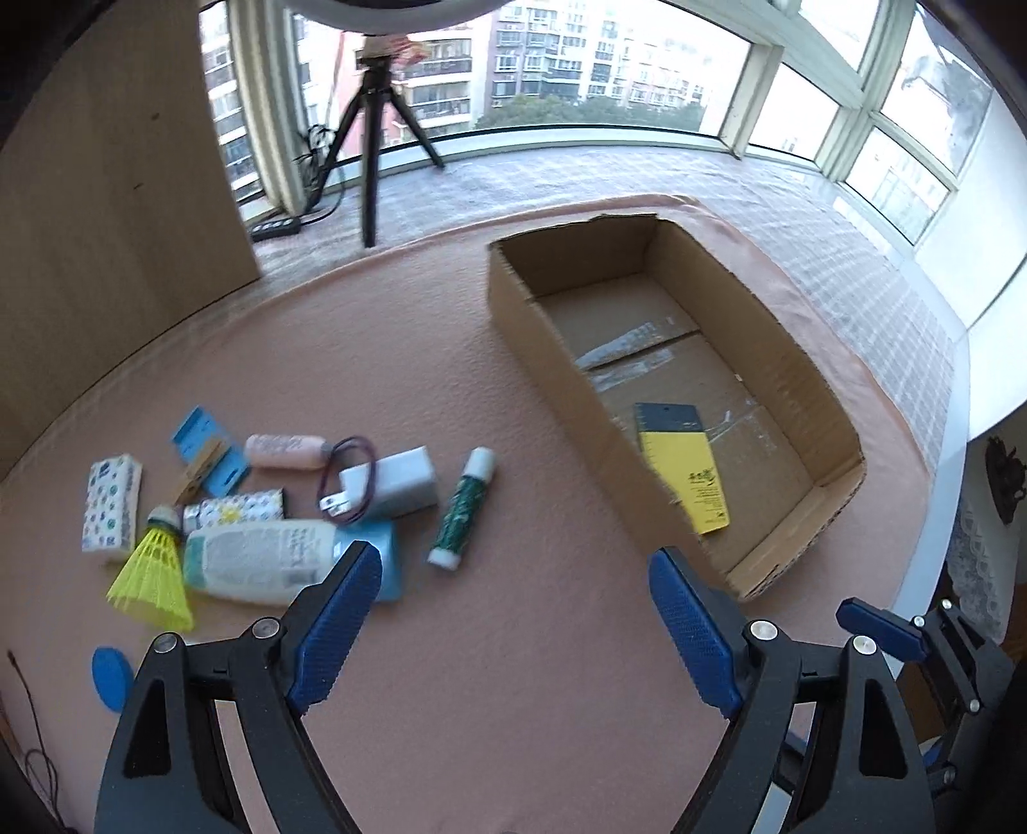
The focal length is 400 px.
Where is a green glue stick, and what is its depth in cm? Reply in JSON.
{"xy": [463, 507], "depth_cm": 20.7}
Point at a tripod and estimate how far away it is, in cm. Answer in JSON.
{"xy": [373, 122], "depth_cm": 25.8}
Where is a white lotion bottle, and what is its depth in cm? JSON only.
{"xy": [257, 565], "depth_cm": 16.7}
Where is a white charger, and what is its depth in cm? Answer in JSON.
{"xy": [392, 485], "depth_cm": 18.7}
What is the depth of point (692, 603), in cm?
8.0
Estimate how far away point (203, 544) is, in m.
0.17
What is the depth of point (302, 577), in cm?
16.7
